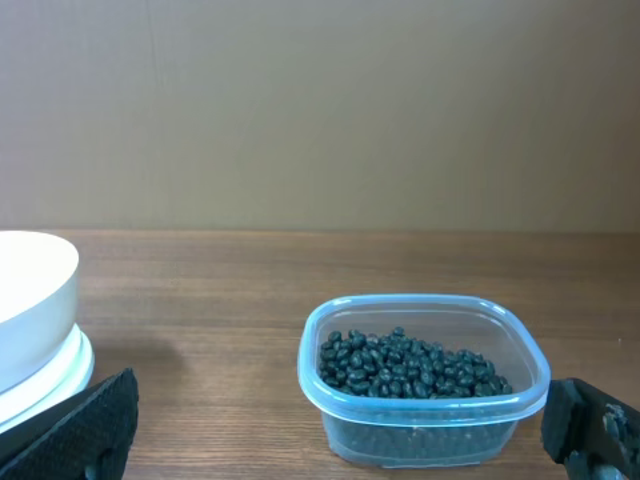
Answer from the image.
- What's the remaining forward stroke to the white bowl at pixel <0, 274>? Measure in millimetres.
= 244
- How far do I need to slide sideways to line up with the white bowl at pixel <0, 274>? Measure in millimetres. Count left as positive.
= 296
